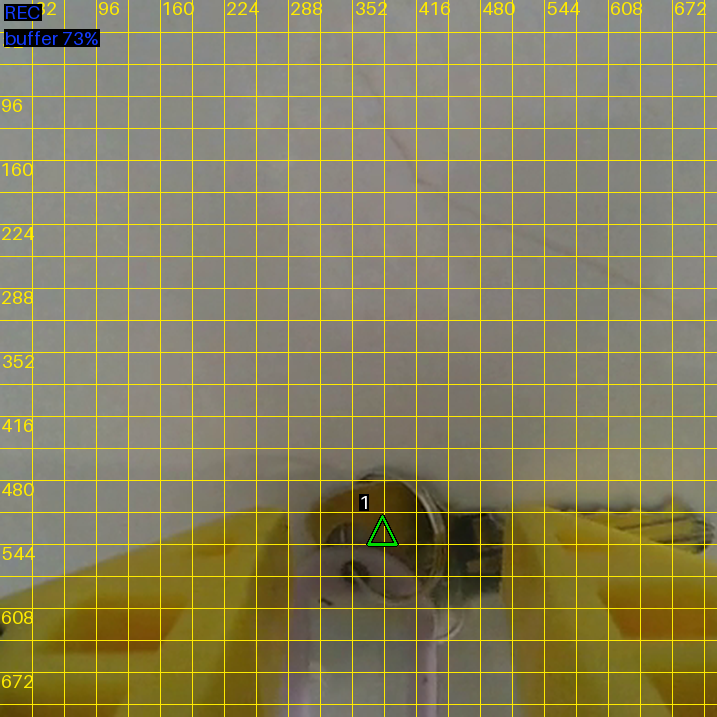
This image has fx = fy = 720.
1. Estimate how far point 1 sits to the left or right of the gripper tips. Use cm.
The lateral move that lines the hand up with point 1 is 0.2 cm to the left.
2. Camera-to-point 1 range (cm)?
In this image, the depth of point 1 is roughly 9.9 cm.
